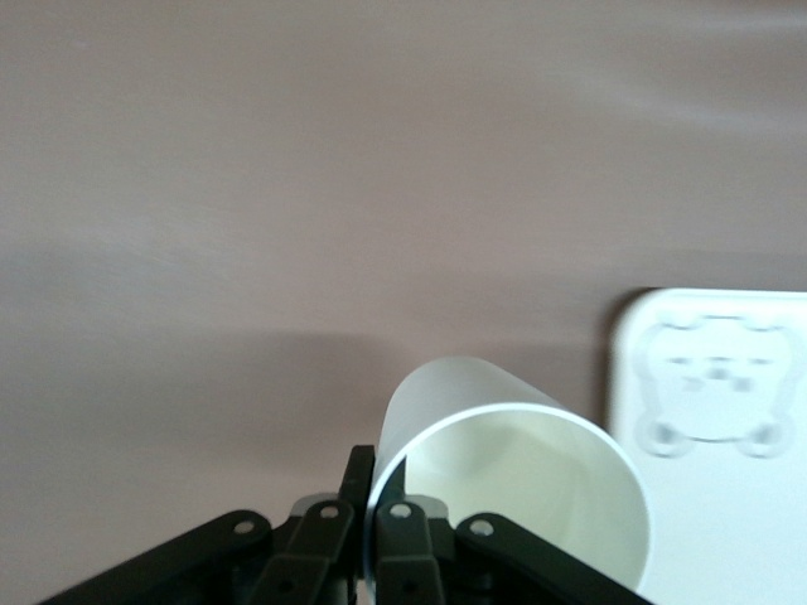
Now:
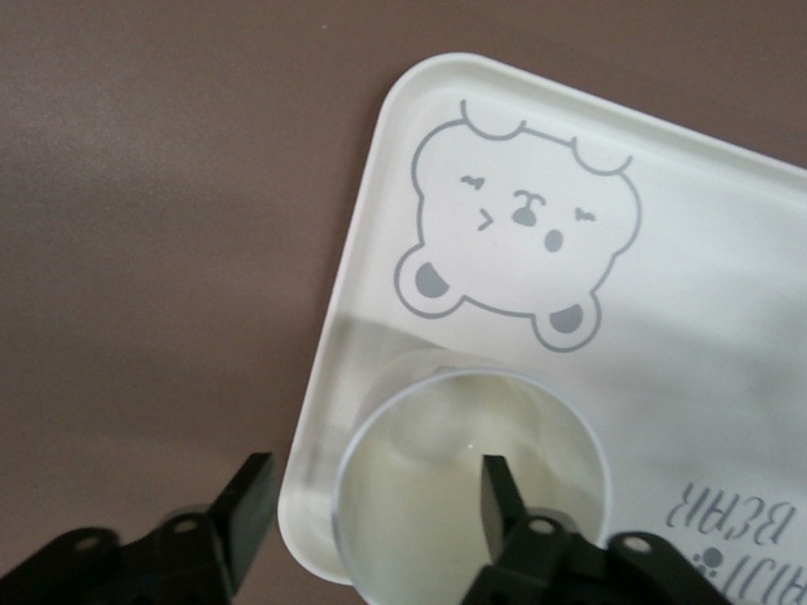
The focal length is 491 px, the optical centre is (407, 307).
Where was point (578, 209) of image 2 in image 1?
[754, 359]
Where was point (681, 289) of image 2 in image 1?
out of view
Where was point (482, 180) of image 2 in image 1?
[683, 358]
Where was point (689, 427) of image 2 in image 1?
out of view
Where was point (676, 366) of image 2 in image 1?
out of view
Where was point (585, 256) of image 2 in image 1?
[766, 389]
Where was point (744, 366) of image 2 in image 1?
out of view
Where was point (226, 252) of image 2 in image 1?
hidden
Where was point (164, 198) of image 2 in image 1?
hidden
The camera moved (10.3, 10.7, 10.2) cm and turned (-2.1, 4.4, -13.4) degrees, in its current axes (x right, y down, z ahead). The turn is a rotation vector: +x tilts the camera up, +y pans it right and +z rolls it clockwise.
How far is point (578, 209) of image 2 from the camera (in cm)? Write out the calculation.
Match in image 1: (754, 359)
Lens distortion: small
Corrected for the turn = (754, 359) rotated by (2.1, -4.4, 13.4) degrees = (681, 409)
Shift in y = 409 - 209 = 200 px
Pixels from centre = 409 - 307 = 102 px
Depth = (focal length × move down - pixels from centre × move ahead) / shift = (491 × 10.7 - 102 × 10.2) / 200 = (5253.7 - 1040.4) / 200 = 4213.3 / 200 = 21.1 cm
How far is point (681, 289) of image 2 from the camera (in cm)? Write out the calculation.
Match in image 1: out of view, so can't triangulate
Depth by eye ≈ 21.8 cm
